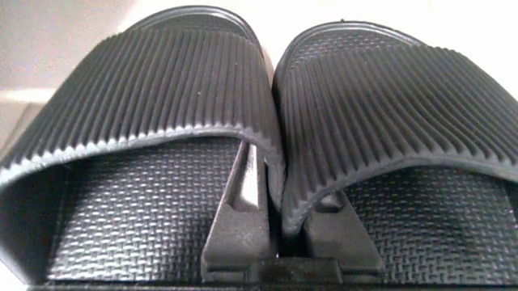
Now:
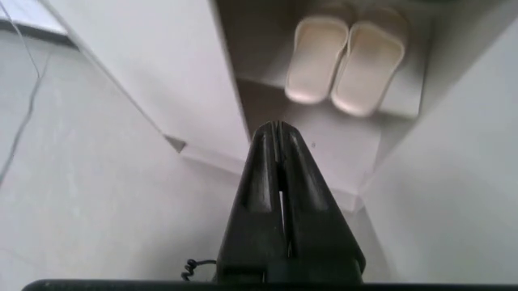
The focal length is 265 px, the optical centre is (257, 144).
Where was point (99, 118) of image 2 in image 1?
out of view
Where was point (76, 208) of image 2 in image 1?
out of view
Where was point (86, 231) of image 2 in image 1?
out of view
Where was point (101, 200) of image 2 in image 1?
out of view
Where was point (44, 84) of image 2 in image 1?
out of view
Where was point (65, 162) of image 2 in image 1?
out of view
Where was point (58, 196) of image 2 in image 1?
out of view
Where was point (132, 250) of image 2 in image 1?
out of view
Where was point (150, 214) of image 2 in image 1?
out of view
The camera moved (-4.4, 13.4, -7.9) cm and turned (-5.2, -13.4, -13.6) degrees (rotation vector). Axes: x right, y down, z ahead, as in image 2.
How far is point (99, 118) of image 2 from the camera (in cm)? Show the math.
Match in image 1: out of view, so can't triangulate
Depth by eye ≈ 100.4 cm
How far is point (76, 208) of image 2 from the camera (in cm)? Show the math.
Match in image 1: out of view, so can't triangulate
Depth by eye ≈ 86.6 cm
